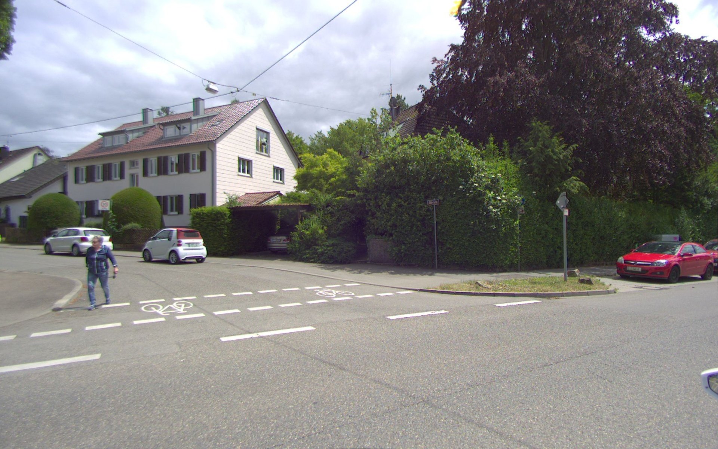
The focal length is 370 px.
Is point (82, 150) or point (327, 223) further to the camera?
point (82, 150)

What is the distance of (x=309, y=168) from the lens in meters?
22.1

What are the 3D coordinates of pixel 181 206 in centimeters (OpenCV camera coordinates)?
(-1298, -144, 2660)

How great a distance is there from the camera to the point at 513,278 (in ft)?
36.5

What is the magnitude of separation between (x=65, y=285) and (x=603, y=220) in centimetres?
2163

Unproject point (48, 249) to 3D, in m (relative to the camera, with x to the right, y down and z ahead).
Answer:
(-16.78, 1.14, 19.75)

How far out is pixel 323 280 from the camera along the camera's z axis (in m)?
11.5

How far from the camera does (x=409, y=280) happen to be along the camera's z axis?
1130 cm

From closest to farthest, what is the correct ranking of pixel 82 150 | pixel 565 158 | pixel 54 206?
pixel 565 158 < pixel 54 206 < pixel 82 150

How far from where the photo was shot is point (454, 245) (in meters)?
15.3

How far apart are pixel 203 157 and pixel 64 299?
19.1 m

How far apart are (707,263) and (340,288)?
48.1 feet

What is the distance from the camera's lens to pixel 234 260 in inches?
662

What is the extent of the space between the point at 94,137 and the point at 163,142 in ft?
42.5

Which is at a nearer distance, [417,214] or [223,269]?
[223,269]

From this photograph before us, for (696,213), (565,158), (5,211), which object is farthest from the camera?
(5,211)

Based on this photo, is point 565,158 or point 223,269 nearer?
point 223,269

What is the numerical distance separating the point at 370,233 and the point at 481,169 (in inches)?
217

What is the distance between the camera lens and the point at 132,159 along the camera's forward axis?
2881 cm

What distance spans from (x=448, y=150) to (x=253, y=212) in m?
12.9

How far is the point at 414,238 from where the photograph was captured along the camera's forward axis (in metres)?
15.8

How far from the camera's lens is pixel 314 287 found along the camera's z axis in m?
10.1

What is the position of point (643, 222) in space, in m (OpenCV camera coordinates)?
(15.20, -0.26, 19.86)
